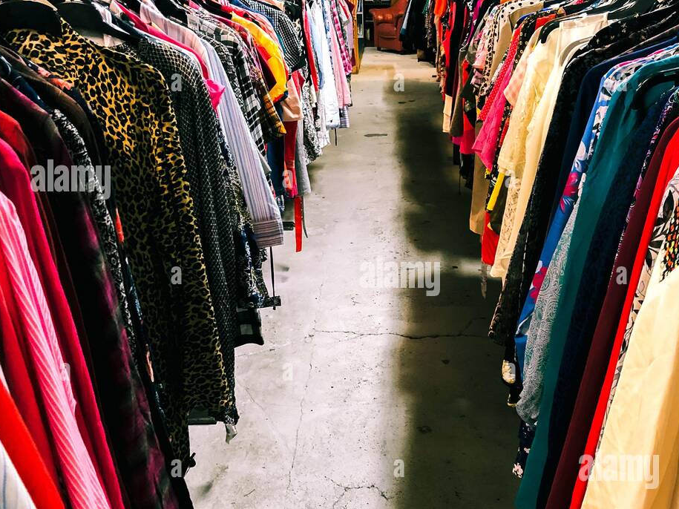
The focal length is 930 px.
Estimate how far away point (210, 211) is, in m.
1.50
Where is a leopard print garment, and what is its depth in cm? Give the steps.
Pixel: (150, 217)
Opposite edges: (65, 24), (216, 417)
Size in pixels = √((216 - 65)² + (417 - 24)²) = 421 px
Real size ≈ 62.0 cm
Distance from the camera = focal length × real size / size in pixels = 930 × 62.0 / 421 = 137.0 cm
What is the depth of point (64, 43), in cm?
131.3
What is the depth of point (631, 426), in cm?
99.6
